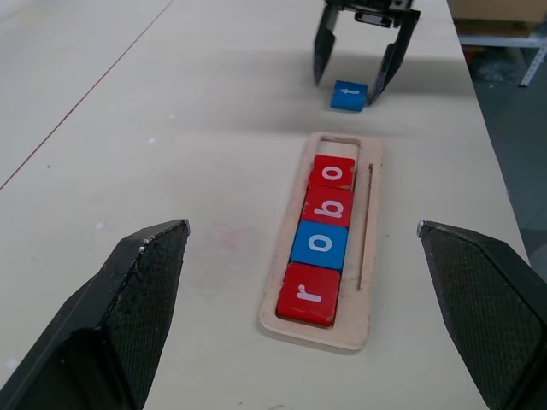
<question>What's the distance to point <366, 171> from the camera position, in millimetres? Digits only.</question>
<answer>247</answer>
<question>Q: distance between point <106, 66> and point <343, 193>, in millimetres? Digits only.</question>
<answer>289</answer>
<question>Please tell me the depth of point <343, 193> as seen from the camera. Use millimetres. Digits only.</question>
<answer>228</answer>
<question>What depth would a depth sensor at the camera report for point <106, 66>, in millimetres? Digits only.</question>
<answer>351</answer>
